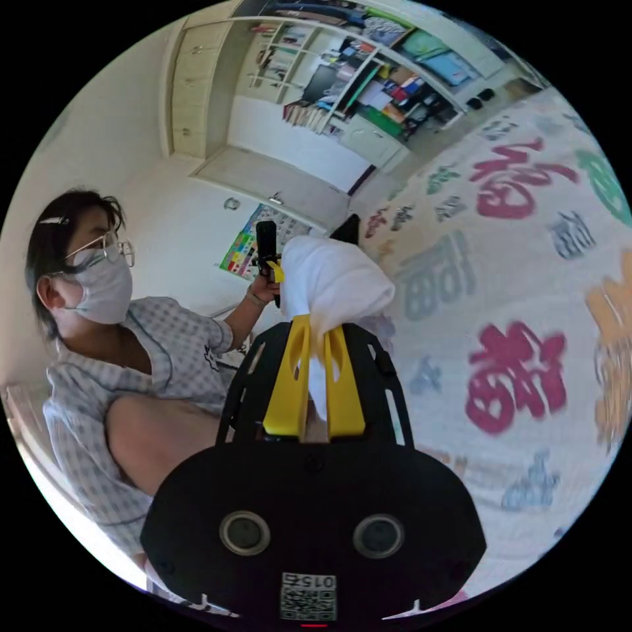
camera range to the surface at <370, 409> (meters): 0.06
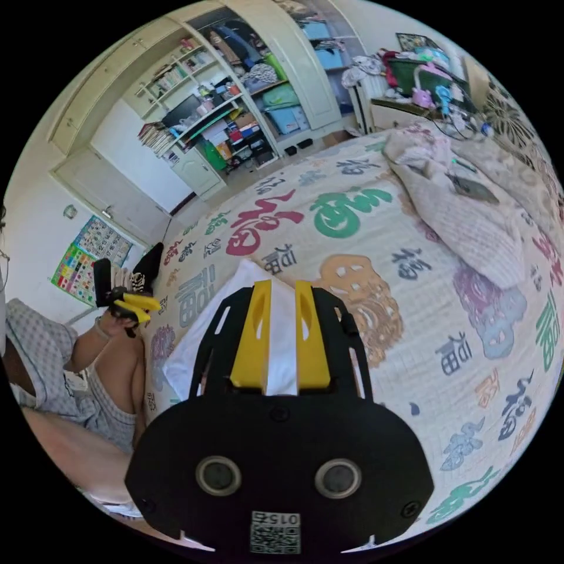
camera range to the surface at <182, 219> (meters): 2.04
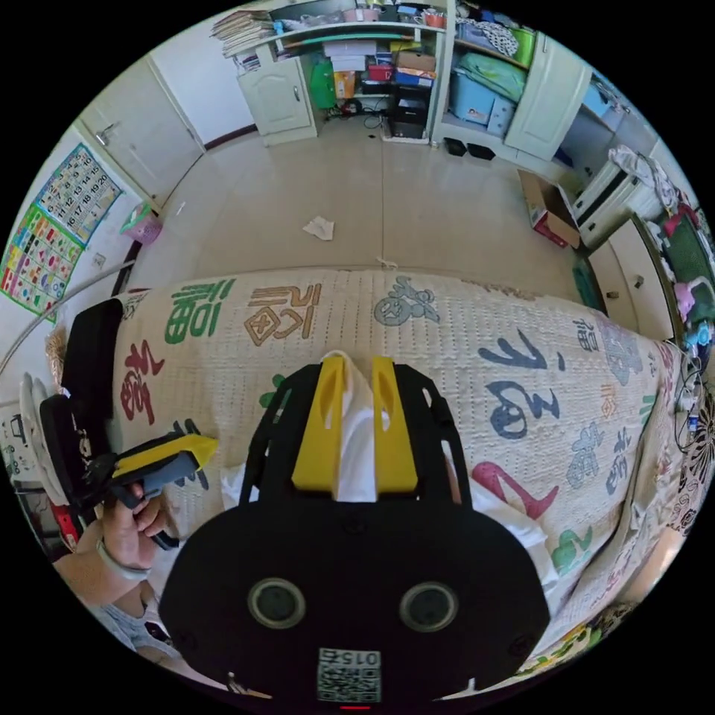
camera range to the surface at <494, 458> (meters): 0.15
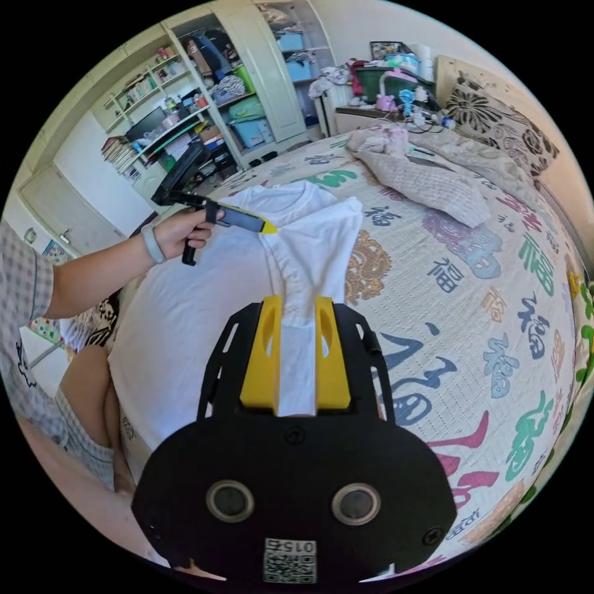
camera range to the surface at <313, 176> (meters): 0.35
